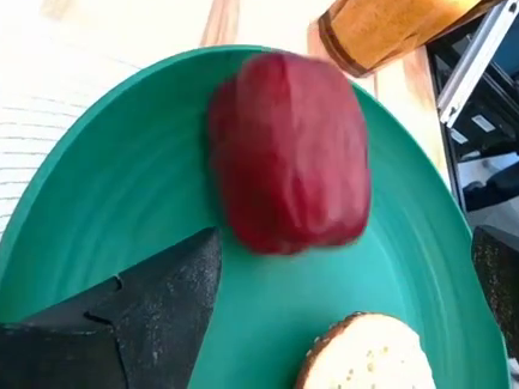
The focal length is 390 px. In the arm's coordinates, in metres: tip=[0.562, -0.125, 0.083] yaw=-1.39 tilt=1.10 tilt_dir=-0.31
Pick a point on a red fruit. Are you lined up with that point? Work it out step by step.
Red fruit: pixel (290, 155)
Spot straight below the gripper: (210, 298)
Offset right in the image ≈ -0.009 m (measured in the arm's xy plane; from this camera angle, the point appears right of the landing spot)
Offset up in the image ≈ 0.035 m
Image right, in the arm's axes = (cos(yaw), sin(yaw)) = (cos(-1.39), sin(-1.39)) = (0.180, -0.984)
Image up, in the arm's axes = (-sin(yaw), cos(yaw)) = (0.984, 0.180)
Move = offset right · image right + offset up · image up = -0.009 · (0.180, -0.984) + 0.035 · (0.984, 0.180) = (0.033, 0.015) m
New position = tip + move = (0.562, -0.125) + (0.033, 0.015) = (0.595, -0.110) m
Length of the move = √(0.033² + 0.015²) = 0.036 m
Lined up (within 0.02 m)? 0.036 ≥ 0.02, so no
